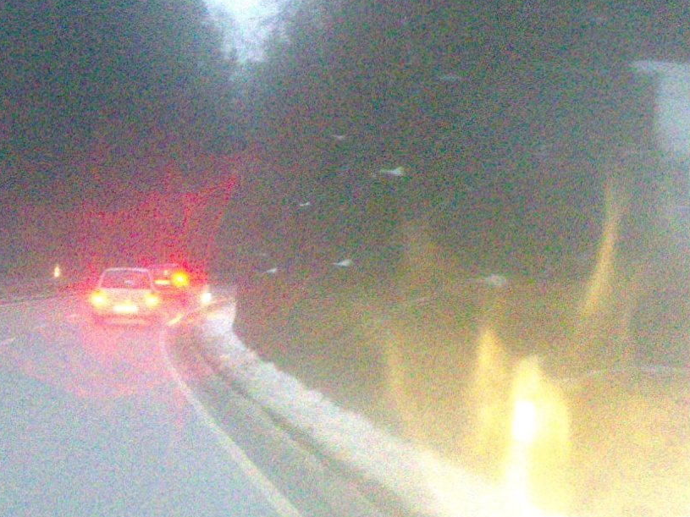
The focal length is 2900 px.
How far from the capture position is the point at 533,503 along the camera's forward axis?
14.7 metres

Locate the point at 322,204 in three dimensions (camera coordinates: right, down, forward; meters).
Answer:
(-0.34, -0.82, 44.10)

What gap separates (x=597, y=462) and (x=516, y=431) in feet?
1.44

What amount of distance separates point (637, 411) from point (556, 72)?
873 cm

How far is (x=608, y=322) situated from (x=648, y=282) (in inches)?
35.8

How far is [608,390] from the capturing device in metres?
15.0

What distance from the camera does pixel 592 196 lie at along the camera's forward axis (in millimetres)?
20007

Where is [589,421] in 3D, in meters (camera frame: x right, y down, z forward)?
(1.25, 0.83, 14.98)

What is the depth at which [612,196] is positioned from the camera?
20.0 metres

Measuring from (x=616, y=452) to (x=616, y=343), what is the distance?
281cm

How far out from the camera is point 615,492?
14.7m

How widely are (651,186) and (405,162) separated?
550 inches

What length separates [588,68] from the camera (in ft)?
85.8

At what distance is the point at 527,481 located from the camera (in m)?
14.7

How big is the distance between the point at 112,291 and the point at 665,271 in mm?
52149

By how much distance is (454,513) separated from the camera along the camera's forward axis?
17.4 m

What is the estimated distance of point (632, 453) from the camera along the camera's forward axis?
14643 mm

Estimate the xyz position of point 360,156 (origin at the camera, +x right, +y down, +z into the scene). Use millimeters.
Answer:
(224, -1496, 43092)
